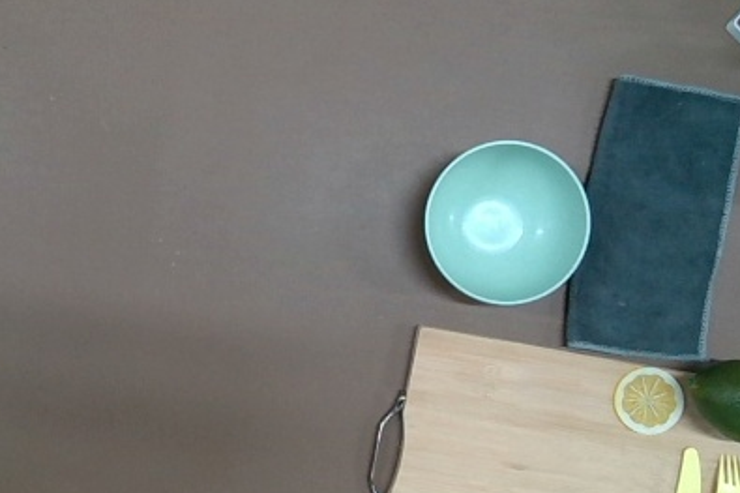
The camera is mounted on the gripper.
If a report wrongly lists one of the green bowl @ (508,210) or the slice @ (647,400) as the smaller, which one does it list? the green bowl
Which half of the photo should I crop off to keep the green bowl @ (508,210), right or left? left
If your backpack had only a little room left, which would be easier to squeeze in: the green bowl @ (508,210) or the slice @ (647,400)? the slice
